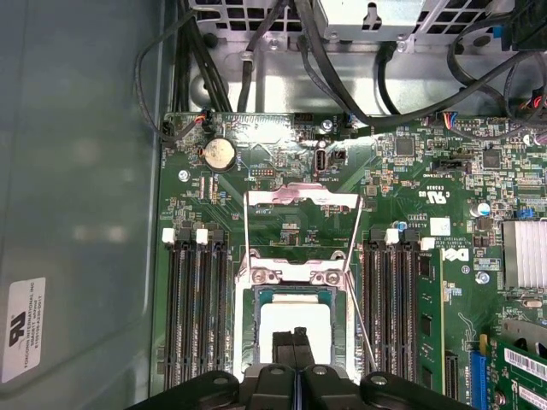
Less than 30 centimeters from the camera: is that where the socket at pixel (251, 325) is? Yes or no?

yes

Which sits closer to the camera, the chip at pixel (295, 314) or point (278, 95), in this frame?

the chip at pixel (295, 314)

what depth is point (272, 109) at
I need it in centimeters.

24.5 centimeters

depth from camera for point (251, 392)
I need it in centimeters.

9.7 centimeters

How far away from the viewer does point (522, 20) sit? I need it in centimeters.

17.5 centimeters

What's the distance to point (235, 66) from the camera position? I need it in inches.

9.9 inches

